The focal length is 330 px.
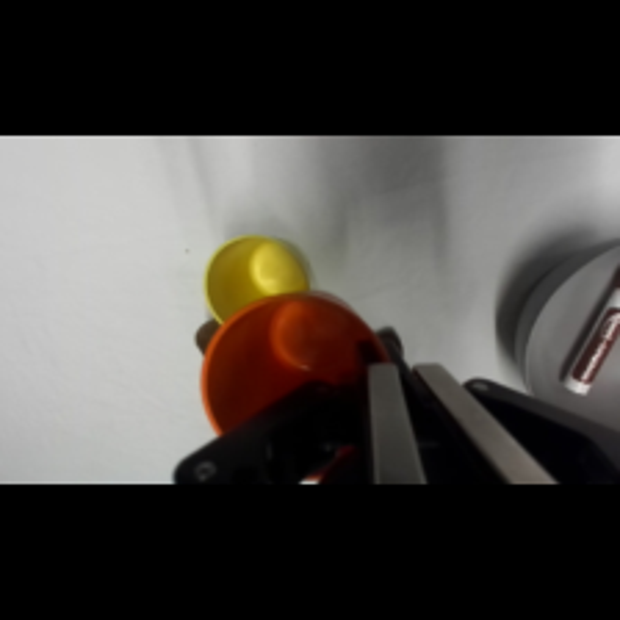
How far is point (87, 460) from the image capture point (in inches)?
16.28

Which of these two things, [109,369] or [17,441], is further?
[17,441]

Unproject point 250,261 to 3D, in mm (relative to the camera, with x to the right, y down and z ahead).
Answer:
(-56, -48, 307)

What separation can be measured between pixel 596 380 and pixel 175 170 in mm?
423

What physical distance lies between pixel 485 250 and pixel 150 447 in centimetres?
41.5

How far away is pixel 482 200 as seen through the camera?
0.28 metres

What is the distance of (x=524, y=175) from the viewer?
26.9 cm

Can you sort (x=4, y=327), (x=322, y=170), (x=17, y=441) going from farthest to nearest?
(x=17, y=441) > (x=4, y=327) > (x=322, y=170)

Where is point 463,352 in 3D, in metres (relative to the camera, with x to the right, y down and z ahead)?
(0.145, 0.037, 0.318)

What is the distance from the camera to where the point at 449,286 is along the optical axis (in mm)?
301

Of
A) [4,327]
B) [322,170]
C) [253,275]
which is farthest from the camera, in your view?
[4,327]

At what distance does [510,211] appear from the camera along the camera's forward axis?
27.8 centimetres

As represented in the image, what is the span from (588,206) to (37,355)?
1.827ft

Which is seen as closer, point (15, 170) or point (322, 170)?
point (322, 170)

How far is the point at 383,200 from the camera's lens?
0.940 feet

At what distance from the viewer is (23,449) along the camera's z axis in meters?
0.42

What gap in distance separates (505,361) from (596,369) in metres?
0.07

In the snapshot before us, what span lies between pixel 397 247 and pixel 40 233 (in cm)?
34.6

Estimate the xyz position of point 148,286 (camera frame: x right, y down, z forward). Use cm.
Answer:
(-16.3, -2.8, 33.5)

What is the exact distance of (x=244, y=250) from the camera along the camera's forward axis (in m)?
0.29

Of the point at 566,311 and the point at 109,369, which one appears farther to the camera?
the point at 109,369

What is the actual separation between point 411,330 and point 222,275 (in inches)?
7.04

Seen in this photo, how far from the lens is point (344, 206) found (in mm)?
291
